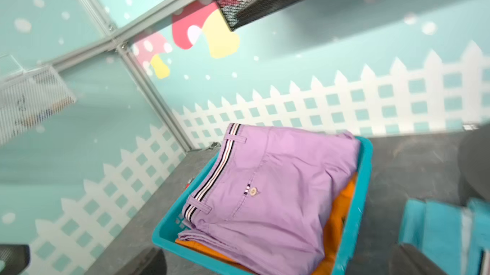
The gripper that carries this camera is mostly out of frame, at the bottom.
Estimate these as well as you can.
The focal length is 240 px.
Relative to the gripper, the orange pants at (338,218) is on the right.
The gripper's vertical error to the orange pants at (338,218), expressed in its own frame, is 17.9cm down.
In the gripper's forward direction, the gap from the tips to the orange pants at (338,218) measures 20.4cm.
